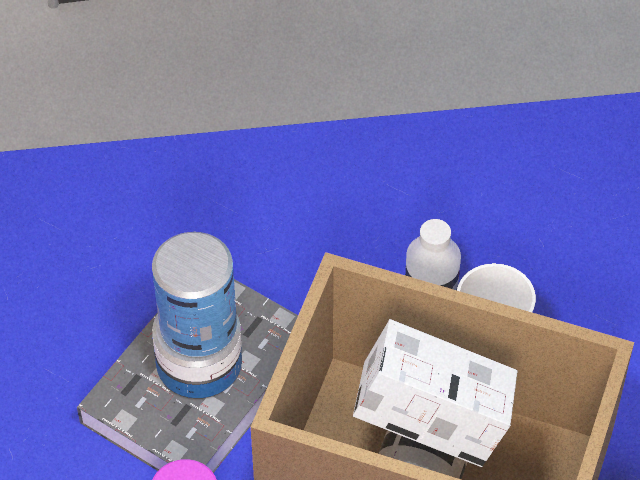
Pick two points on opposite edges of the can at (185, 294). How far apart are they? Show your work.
Actual span ≈ 7.2 cm
Edge pixels: (156, 297), (234, 291)
Span in the image = √((234 - 156)² + (297 - 291)²) = 78 px
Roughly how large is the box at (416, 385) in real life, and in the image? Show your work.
Actual span ≈ 14.4 cm
Edge pixels: (364, 365), (510, 423)
Span in the image = √((510 - 364)² + (423 - 365)²) = 157 px
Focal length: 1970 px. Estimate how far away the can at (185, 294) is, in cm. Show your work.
Distance = focal length × actual span / span in the image = 1970 × 7.2 / 78 = 181.8 cm
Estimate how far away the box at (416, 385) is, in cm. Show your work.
Distance = focal length × actual span / span in the image = 1970 × 14.4 / 157 = 180.7 cm
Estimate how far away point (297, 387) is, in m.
1.849
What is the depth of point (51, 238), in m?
2.078
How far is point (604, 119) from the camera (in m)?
2.166
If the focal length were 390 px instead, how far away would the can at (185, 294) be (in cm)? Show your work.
Distance = focal length × actual span / span in the image = 390 × 7.2 / 78 = 36.0 cm
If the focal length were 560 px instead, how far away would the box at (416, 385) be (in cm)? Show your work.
Distance = focal length × actual span / span in the image = 560 × 14.4 / 157 = 51.4 cm
